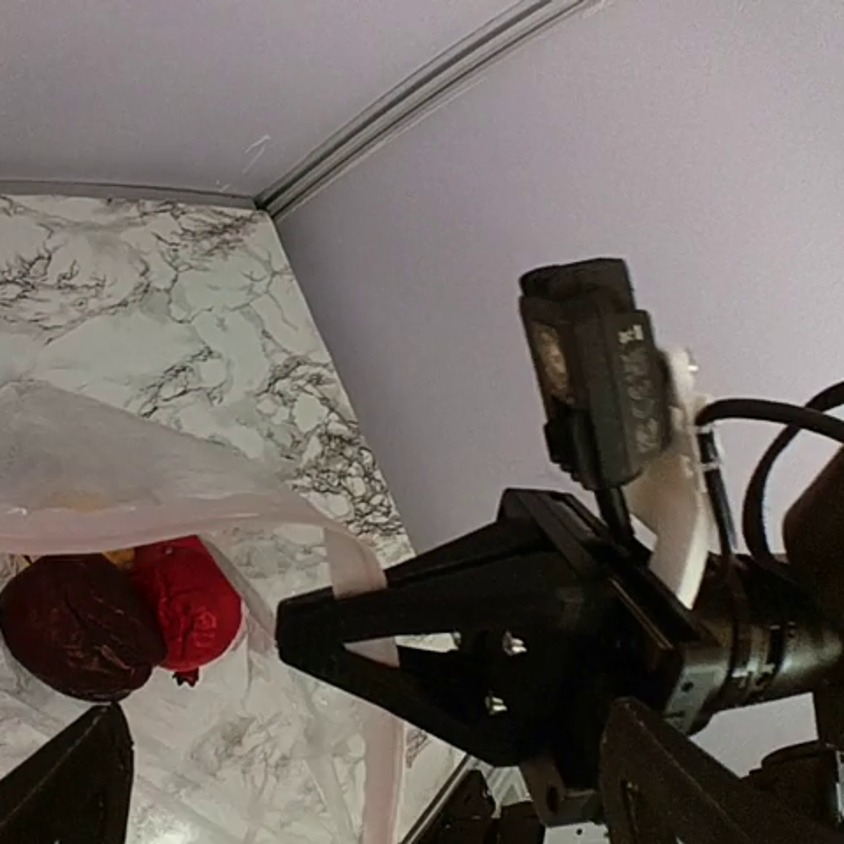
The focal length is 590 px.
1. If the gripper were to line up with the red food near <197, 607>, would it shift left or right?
left
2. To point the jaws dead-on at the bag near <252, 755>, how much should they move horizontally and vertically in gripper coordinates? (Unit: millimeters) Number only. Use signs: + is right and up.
[-88, -326]
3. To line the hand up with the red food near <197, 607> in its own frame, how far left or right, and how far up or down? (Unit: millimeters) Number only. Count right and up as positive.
[-86, -118]
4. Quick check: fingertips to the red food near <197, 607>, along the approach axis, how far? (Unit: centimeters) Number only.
16.7
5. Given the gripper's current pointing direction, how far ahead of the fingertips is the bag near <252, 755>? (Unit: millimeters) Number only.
217
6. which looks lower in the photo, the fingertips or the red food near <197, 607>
the fingertips
